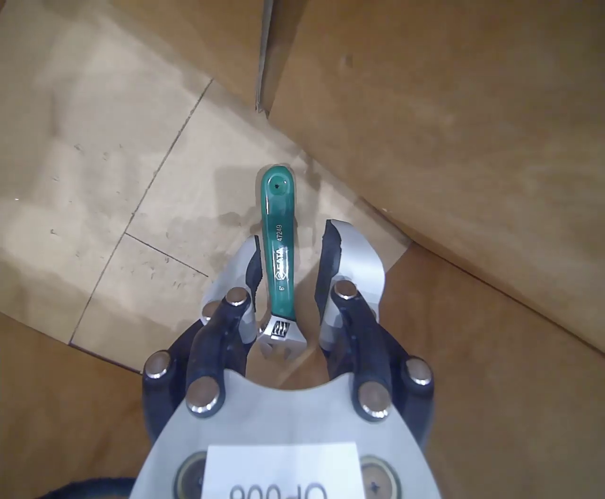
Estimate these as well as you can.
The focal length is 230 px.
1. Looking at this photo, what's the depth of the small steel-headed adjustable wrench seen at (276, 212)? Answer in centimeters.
14cm
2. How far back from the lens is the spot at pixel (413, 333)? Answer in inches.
5in
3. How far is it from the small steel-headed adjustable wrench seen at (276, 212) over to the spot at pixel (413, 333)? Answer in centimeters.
11cm
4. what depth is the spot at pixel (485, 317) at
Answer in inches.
4in
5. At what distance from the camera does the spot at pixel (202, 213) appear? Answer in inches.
6in
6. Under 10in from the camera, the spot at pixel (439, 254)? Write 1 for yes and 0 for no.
1
